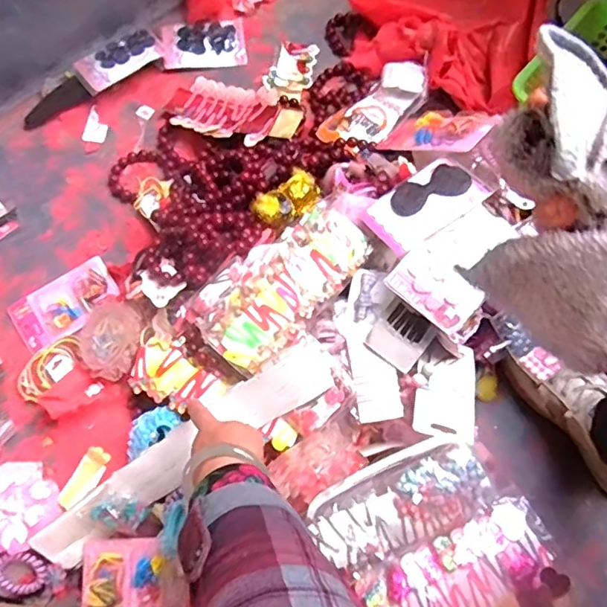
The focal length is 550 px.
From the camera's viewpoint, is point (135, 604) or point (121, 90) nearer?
point (135, 604)

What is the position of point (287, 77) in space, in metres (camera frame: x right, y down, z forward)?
(-0.024, -0.345, 0.846)

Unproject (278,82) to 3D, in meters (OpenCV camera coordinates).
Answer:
(-0.038, -0.337, 0.845)

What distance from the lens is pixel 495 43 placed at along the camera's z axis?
875mm

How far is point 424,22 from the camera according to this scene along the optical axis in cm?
80.9

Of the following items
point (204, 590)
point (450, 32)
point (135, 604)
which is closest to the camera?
point (204, 590)

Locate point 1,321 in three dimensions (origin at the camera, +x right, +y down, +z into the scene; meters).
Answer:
(-0.401, 0.024, 0.737)

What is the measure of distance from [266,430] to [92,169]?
463 millimetres

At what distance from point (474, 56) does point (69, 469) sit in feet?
2.621

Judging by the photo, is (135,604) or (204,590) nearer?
(204,590)

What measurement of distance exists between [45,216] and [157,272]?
0.221 metres

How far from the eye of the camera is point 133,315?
706mm

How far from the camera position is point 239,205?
738mm

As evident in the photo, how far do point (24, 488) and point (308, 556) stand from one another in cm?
45.0

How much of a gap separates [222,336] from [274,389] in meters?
0.087

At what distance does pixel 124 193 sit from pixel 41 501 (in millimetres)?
415

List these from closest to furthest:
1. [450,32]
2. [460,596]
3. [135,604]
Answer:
[460,596]
[135,604]
[450,32]

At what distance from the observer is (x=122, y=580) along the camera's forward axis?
620mm

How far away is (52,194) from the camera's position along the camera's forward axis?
2.634 feet

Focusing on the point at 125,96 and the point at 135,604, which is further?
the point at 125,96

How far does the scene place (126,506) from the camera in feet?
2.014

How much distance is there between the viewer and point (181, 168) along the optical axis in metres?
0.791

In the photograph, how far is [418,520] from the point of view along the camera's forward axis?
21.68 inches
